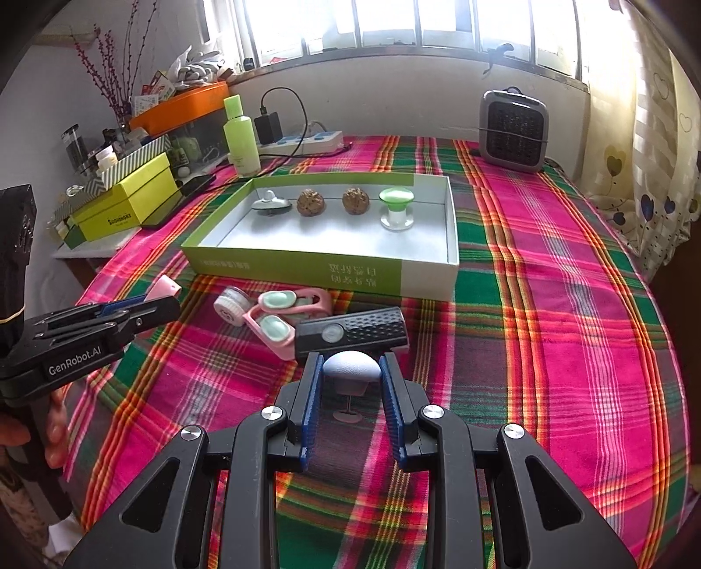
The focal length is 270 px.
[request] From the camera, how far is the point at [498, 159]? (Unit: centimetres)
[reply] 35.0 cm
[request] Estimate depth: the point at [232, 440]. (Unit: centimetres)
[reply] 6.8 cm
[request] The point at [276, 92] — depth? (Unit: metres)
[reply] 0.542 m
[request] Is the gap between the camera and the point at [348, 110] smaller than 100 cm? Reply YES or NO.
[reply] YES
